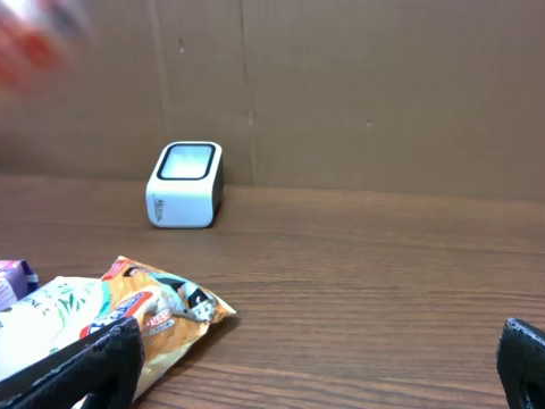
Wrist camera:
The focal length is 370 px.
the scanner at (186, 184) from gripper fingertips: 0.439 metres
